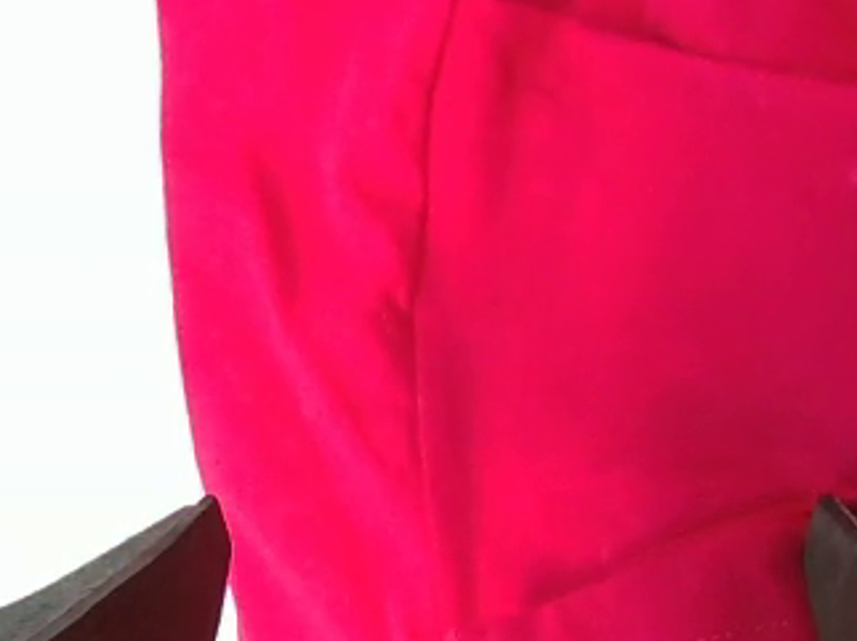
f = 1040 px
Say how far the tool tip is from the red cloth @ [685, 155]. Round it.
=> 6 centimetres.
